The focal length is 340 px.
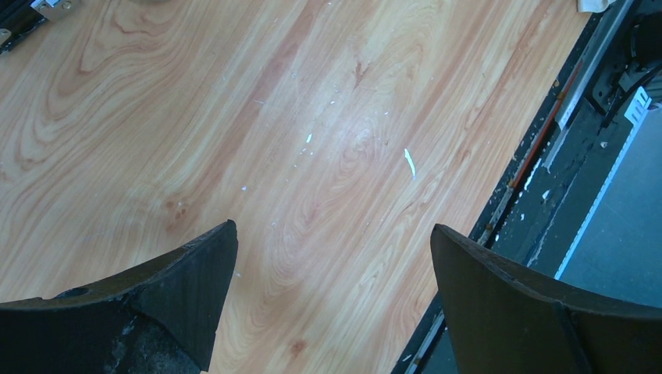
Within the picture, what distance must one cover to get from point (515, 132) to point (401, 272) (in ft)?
0.67

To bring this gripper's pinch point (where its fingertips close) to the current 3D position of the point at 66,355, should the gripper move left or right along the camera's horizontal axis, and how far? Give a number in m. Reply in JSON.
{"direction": "left", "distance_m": 0.044}

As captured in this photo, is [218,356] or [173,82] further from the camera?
[218,356]

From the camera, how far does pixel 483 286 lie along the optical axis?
0.319 ft

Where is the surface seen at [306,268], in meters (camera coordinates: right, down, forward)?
(-0.028, 0.072, 0.313)

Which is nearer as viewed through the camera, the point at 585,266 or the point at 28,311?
the point at 28,311

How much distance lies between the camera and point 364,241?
33.0 centimetres

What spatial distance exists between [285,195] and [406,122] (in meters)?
0.14

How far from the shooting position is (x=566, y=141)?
0.41 metres

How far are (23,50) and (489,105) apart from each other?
396mm

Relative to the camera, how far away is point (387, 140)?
324 mm

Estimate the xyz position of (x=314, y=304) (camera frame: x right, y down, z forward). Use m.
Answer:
(-0.021, 0.109, 0.321)

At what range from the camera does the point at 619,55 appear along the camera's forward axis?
1.347 feet

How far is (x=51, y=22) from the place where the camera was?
223 millimetres

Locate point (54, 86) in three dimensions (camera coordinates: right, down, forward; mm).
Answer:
(-193, -71, 228)

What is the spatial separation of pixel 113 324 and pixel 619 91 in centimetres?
55.5

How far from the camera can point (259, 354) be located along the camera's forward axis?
30.9 centimetres

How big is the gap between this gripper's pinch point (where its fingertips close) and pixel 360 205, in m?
0.17

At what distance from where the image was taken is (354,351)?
1.130ft

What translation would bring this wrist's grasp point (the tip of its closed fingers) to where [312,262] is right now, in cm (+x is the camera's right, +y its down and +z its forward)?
(-2.1, 5.0, 16.5)

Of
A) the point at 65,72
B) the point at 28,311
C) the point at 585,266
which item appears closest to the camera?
the point at 28,311

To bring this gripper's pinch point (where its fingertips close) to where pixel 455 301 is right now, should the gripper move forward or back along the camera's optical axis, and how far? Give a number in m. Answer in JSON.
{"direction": "back", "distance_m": 0.031}

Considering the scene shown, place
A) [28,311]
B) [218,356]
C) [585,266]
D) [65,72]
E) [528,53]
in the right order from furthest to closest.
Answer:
[585,266] → [528,53] → [218,356] → [65,72] → [28,311]

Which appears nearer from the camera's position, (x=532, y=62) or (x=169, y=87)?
(x=169, y=87)

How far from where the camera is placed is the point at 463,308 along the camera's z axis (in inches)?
4.38

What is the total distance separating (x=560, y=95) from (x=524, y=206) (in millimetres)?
138

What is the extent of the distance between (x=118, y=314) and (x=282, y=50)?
9.99 inches
